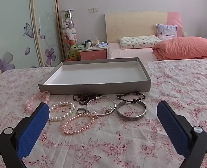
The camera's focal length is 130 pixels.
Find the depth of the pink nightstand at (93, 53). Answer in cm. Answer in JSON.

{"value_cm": 209.4}

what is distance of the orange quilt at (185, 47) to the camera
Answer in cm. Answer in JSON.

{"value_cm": 107.8}

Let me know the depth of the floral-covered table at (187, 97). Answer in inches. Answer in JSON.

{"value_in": 11.4}

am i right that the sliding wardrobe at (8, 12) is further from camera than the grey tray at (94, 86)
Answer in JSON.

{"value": true}

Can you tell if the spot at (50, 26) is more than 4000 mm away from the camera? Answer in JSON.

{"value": false}

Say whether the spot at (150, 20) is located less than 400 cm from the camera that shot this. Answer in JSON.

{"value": true}

